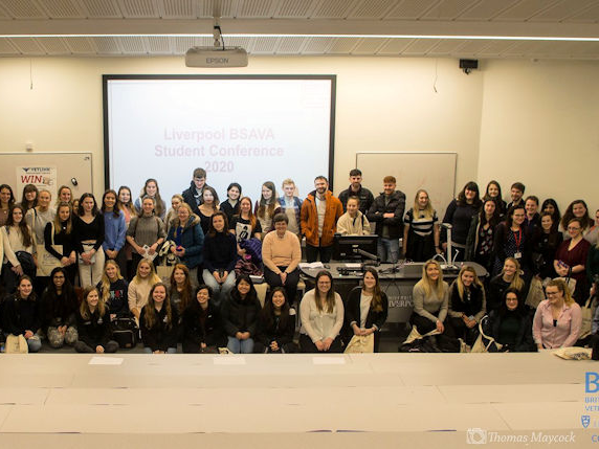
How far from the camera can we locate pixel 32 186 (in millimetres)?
7903

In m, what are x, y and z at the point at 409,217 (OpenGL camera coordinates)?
(1.37, 0.09, -8.70)

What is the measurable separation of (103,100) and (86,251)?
260cm

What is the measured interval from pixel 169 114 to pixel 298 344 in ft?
13.7

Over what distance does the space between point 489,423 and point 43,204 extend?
248 inches

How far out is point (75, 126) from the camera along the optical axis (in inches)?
366

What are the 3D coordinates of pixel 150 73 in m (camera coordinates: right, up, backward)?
(-1.95, 1.97, -9.28)

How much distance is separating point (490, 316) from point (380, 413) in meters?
4.21

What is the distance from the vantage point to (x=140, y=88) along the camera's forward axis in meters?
9.29

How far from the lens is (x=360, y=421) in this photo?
2448mm

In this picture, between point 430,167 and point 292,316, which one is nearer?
point 292,316

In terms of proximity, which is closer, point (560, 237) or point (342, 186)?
point (560, 237)

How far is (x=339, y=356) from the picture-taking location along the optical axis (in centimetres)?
410

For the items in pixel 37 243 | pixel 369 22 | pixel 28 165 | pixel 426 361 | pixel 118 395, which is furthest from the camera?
pixel 28 165

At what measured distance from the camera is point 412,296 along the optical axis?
7.12 metres

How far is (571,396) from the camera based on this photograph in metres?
2.87

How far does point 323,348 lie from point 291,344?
0.36 meters

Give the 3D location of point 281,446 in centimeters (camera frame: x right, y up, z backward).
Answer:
(-6, -70, -221)

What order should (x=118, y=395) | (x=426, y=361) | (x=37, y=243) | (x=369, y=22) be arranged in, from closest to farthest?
(x=118, y=395) → (x=426, y=361) → (x=369, y=22) → (x=37, y=243)

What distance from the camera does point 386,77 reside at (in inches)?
371

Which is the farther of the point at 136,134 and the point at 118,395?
the point at 136,134

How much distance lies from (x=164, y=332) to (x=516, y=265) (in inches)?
132

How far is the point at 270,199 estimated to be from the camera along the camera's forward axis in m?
8.41
